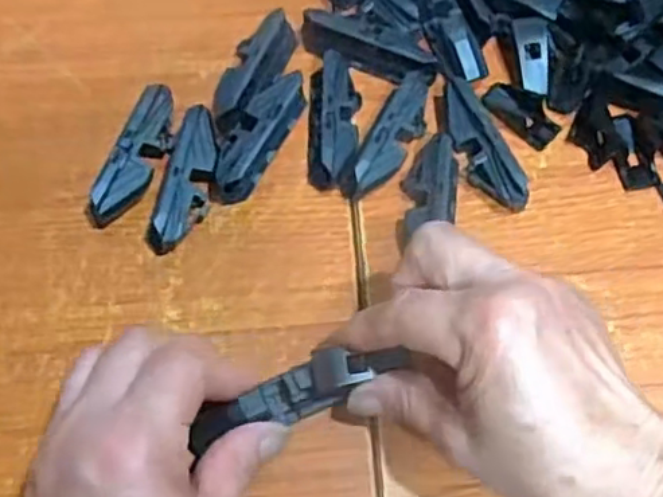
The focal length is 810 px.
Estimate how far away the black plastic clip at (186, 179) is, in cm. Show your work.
Edge pixels: (205, 106), (160, 254)
Actual size ≈ 7.4 cm
Size in the image = sqrt((205 - 160)^2 + (254 - 106)^2) = 155 px
Depth = focal length * actual size / size in the image = 810 * 7.4 / 155 = 38.7 cm
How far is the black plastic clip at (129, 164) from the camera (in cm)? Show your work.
Edge pixels: (170, 89), (97, 228)
Actual size ≈ 7.5 cm
Size in the image = sqrt((170 - 97)^2 + (228 - 89)^2) = 157 px
Depth = focal length * actual size / size in the image = 810 * 7.5 / 157 = 38.7 cm
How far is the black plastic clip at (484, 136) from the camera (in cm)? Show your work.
Edge pixels: (445, 78), (523, 209)
Actual size ≈ 7.4 cm
Size in the image = sqrt((523 - 445)^2 + (209 - 78)^2) = 152 px
Depth = focal length * actual size / size in the image = 810 * 7.4 / 152 = 39.4 cm
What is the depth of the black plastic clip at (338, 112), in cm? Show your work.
Edge pixels: (335, 51), (328, 190)
Actual size ≈ 6.8 cm
Size in the image = sqrt((335 - 328)^2 + (190 - 51)^2) = 139 px
Depth = focal length * actual size / size in the image = 810 * 6.8 / 139 = 39.6 cm
